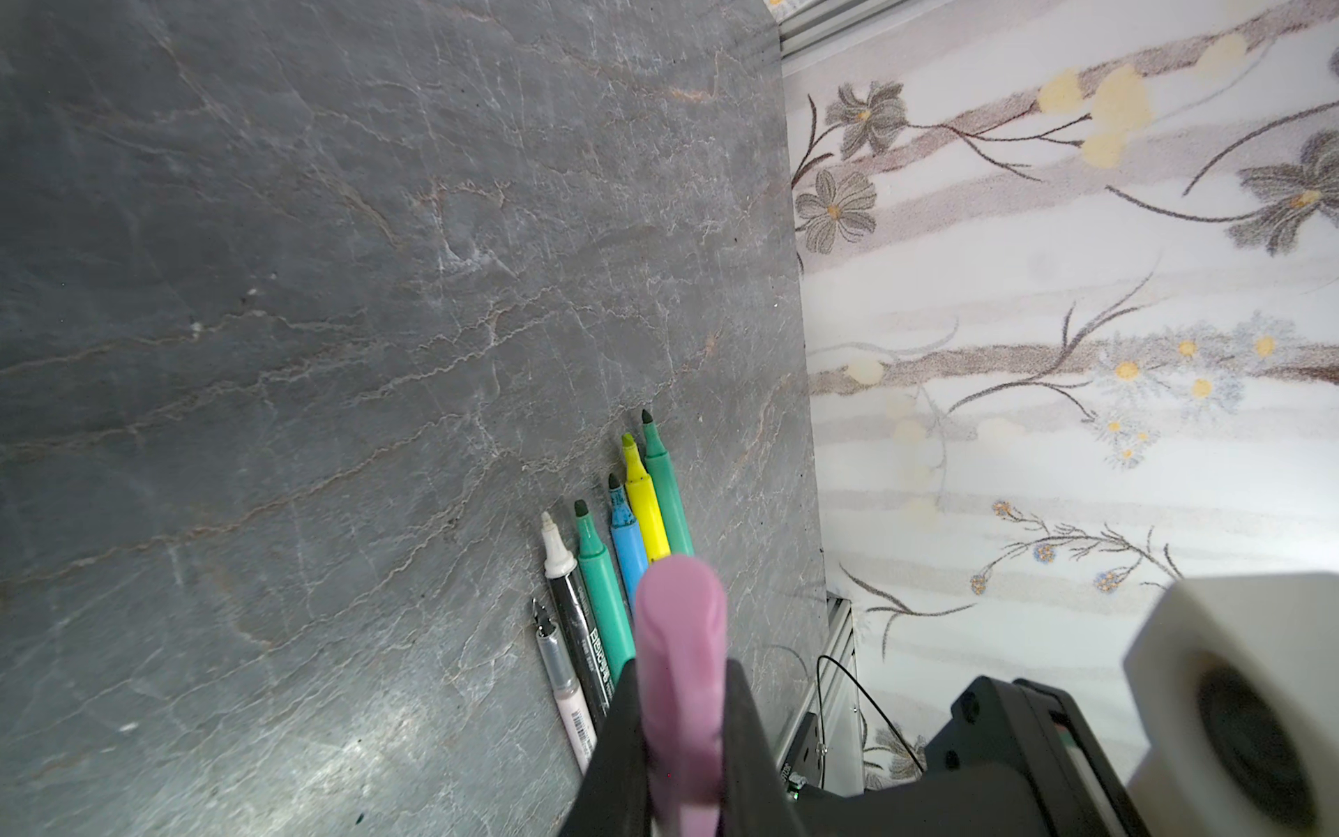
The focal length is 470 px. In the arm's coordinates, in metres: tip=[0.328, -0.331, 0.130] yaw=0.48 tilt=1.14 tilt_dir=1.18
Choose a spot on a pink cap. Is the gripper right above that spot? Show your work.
Pink cap: pixel (694, 675)
Spot straight below the gripper: (372, 614)
Error right in the picture ≈ -0.017 m, ignoring height (the point only appears right of the landing spot because of the viewpoint)
Error up in the picture ≈ 0.009 m, ignoring height (the point only appears below the landing spot because of the viewpoint)
Picture right, in the arm's axes = (cos(yaw), sin(yaw)) = (cos(0.48), sin(0.48)) = (0.887, 0.462)
Picture up, in the arm's axes = (-sin(yaw), cos(yaw)) = (-0.462, 0.887)
Move = error right × picture right + error up × picture up = -0.017 × (0.887, 0.462) + 0.009 × (-0.462, 0.887) = (-0.019, 0.000) m
Target = tip + move = (0.328, -0.331) + (-0.019, 0.000) = (0.309, -0.331) m
Distance to move = √((-0.019)² + 0.000²) = 0.019 m
Lined up (within 0.02 m)? 0.019 < 0.02, so yes
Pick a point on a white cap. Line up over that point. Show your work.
White cap: pixel (560, 562)
Spot straight below the gripper: (372, 614)
Error right in the picture ≈ 0.071 m
Error up in the picture ≈ 0.008 m
Picture right, in the arm's axes = (cos(yaw), sin(yaw)) = (cos(0.48), sin(0.48)) = (0.887, 0.462)
Picture up, in the arm's axes = (-sin(yaw), cos(yaw)) = (-0.462, 0.887)
Move = error right × picture right + error up × picture up = 0.071 × (0.887, 0.462) + 0.008 × (-0.462, 0.887) = (0.059, 0.040) m
Target = tip + move = (0.328, -0.331) + (0.059, 0.040) = (0.387, -0.291) m
Distance to move = √(0.059² + 0.040²) = 0.071 m
Lined up to begin with (within 0.02 m)? 0.071 ≥ 0.02, so no
